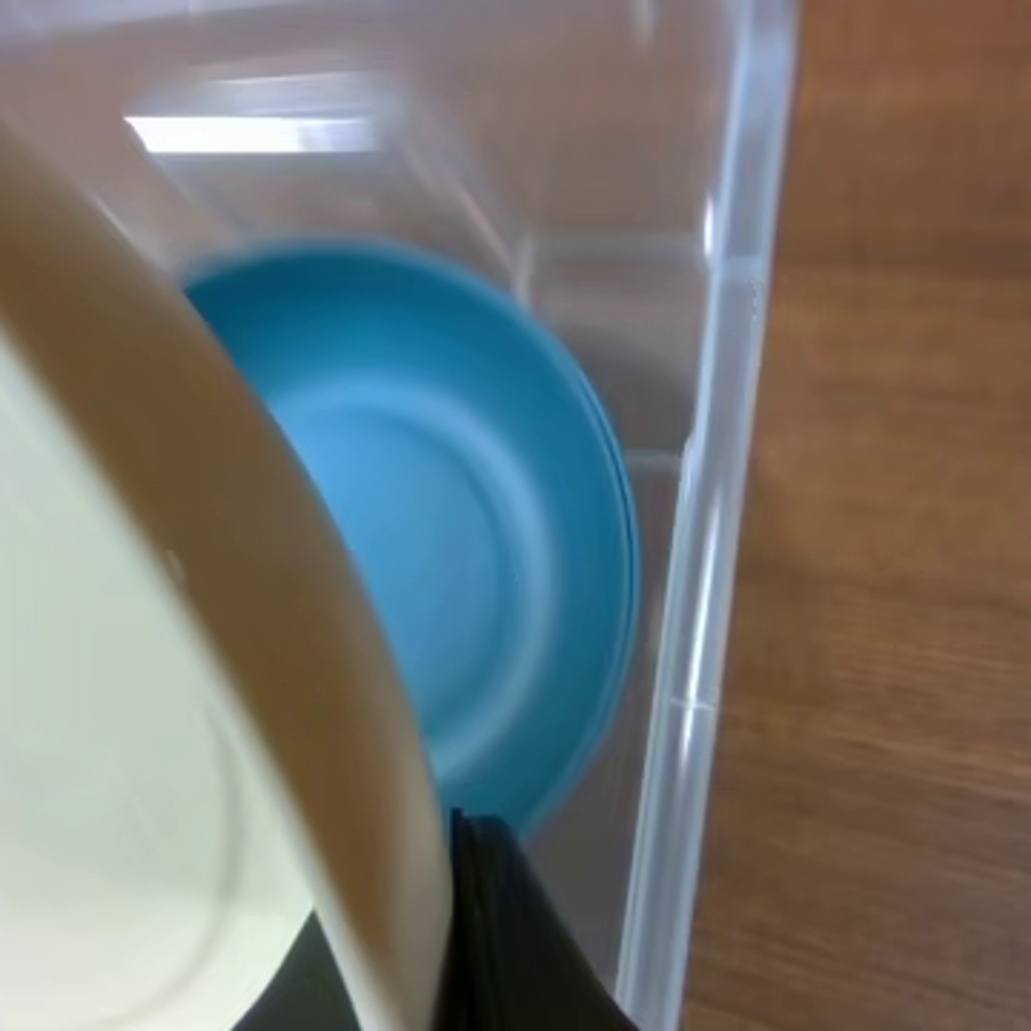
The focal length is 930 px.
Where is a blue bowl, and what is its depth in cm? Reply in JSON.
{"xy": [428, 399], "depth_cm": 28.6}
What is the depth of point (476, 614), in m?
0.290
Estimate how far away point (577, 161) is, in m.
0.309
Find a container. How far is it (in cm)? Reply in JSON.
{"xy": [536, 138], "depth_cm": 31.4}
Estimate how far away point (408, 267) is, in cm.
26.4
